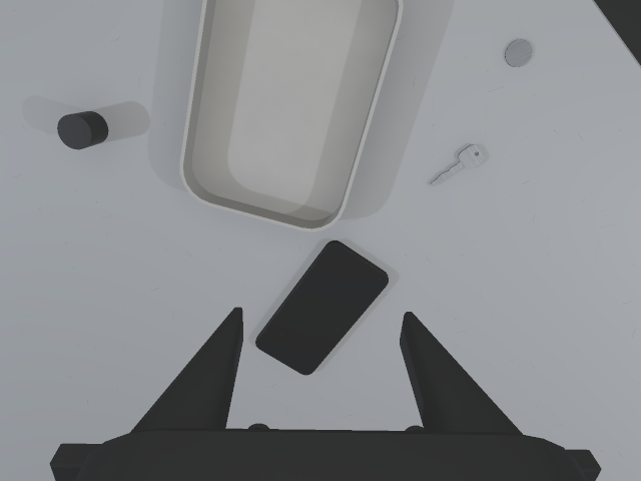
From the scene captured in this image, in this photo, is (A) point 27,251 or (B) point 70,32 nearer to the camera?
(B) point 70,32

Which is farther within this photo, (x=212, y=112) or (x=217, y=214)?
(x=217, y=214)

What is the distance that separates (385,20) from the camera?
0.370 m

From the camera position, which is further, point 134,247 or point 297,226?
point 134,247

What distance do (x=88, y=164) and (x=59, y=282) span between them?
0.144 metres

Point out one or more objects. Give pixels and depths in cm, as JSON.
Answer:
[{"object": "coin", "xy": [518, 53], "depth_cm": 37.4}, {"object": "cylinder", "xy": [82, 129], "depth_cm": 39.3}, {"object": "tray", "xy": [284, 104], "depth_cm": 40.0}, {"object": "key", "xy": [465, 161], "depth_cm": 40.9}, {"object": "phone", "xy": [322, 308], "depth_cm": 47.0}]

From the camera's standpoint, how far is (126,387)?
0.537m

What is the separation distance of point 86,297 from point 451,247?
401 mm

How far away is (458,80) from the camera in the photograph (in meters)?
0.387

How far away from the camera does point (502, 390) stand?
50.5cm

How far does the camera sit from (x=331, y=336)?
1.584 feet

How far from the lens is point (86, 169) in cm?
43.8

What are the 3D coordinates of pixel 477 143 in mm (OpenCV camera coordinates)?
(144, -89, 406)

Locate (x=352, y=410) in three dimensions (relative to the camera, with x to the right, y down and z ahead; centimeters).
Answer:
(3.8, 20.4, 52.9)

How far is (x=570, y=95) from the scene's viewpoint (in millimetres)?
386

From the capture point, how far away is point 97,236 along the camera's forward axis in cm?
46.5

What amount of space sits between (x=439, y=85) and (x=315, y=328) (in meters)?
0.272

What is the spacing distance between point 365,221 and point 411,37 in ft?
0.560
